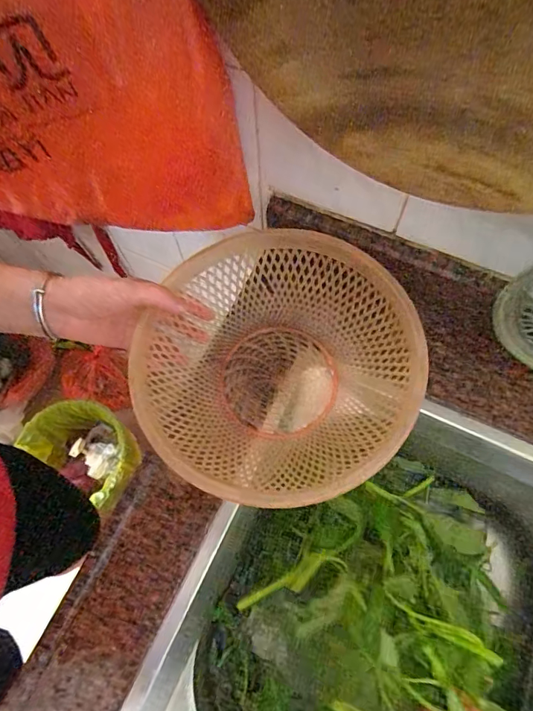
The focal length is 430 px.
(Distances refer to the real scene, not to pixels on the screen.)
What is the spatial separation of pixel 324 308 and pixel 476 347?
16.8 cm

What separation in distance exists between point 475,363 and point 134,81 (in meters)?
0.411

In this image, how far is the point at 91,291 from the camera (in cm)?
37.8

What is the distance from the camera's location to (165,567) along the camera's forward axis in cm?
39.5

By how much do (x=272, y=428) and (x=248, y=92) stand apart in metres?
0.301

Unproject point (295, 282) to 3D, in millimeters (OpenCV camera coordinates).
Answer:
(32, -78, 465)

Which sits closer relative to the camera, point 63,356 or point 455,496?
point 455,496

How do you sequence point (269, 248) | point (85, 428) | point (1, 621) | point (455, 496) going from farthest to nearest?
point (85, 428) > point (1, 621) > point (455, 496) > point (269, 248)

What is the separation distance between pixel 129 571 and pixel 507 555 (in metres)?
0.419

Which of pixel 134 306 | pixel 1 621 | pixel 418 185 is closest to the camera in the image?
pixel 418 185

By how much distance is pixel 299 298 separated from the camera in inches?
18.56

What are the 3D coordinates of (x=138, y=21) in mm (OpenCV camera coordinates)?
(-84, -220, 284)

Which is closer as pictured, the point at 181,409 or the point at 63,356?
the point at 181,409

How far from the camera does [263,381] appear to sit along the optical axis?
45.9 cm

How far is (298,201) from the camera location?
0.451 meters

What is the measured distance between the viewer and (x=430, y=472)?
1.736ft

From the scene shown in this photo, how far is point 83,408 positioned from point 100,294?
0.712m

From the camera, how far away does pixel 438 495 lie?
0.531 meters

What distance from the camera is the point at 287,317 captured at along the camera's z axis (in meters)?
0.478

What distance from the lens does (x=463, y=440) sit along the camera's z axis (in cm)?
44.7

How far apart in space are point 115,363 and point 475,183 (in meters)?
1.012

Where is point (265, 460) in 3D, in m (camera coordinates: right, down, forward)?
(-0.001, 0.101, 0.415)
